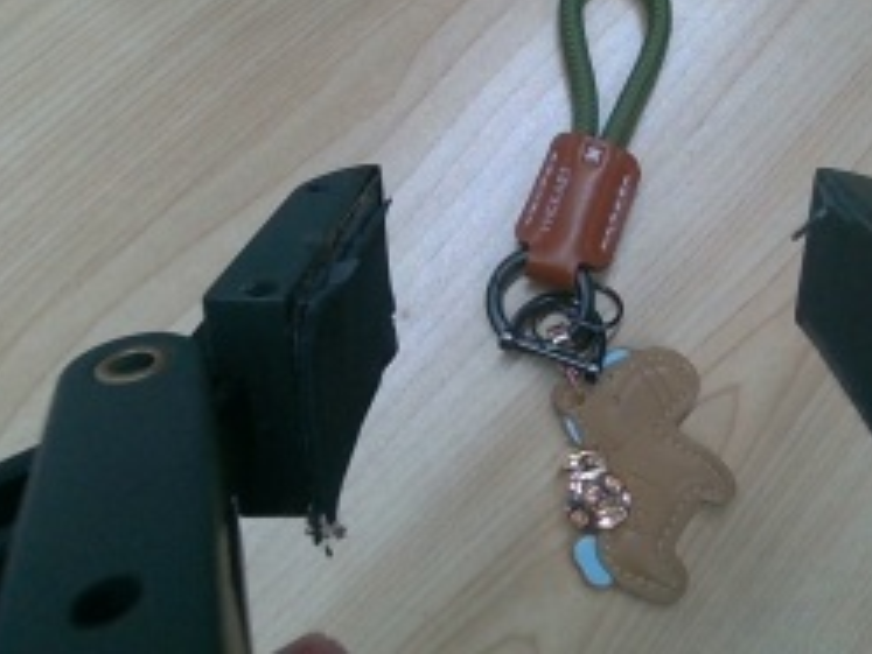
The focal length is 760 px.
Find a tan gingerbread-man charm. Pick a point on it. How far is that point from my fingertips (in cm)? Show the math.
Where the fingertips would meet: pixel (583, 201), depth ≈ 10.8 cm
Tan gingerbread-man charm: pixel (646, 470), depth ≈ 18.2 cm
Forward = object depth − fingertip depth = 18.2 − 10.8 = 7.4 cm
Right of the fingertips ≈ 1.8 cm
Down from the fingertips ≈ 6.1 cm
Total distance = √(forward² + right² + down²) = √(7.4² + 1.8² + 6.1²) = 9.8 cm
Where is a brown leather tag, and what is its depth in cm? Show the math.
Pixel: (579, 208)
Edge pixels: (547, 284), (604, 142)
Apparent span = √((604 − 547)² + (284 − 142)²) = 153 px
Actual span ≈ 4.0 cm
Distance from the camera = focal length × actual span ÷ apparent span = 760 × 4.0 ÷ 153 = 19.9 cm
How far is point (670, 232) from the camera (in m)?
0.20
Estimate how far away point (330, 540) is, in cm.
17.9
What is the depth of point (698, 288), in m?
0.20
